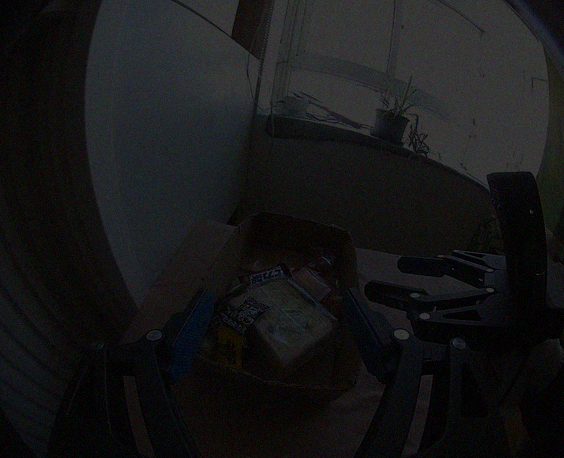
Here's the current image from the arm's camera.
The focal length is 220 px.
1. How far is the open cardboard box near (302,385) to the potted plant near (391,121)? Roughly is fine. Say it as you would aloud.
Eight hundred thirty-four millimetres.
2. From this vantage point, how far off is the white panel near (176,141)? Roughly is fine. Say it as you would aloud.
Two hundred seventy-two millimetres.
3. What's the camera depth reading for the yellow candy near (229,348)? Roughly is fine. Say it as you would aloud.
One hundred eighty-five millimetres.
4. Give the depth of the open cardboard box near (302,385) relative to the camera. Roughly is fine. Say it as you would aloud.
One hundred forty millimetres.
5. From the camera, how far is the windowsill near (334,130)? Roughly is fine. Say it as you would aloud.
Six hundred seventy-one millimetres.
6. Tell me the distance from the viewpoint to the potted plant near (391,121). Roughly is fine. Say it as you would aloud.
Six hundred forty-two millimetres.
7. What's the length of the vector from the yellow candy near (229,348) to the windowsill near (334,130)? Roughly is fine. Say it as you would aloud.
Seven hundred sixteen millimetres.
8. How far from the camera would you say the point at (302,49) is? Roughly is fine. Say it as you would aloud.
One thousand thirty-one millimetres.
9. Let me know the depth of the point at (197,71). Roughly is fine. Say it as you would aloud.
Two hundred fifty-four millimetres.
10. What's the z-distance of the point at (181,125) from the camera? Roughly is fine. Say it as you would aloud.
Two hundred seventy-two millimetres.
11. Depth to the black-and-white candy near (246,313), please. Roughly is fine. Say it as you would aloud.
Two hundred nine millimetres.
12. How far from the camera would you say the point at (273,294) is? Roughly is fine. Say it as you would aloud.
Two hundred forty-seven millimetres.
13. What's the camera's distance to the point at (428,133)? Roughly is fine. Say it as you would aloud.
One thousand two hundred twenty millimetres.
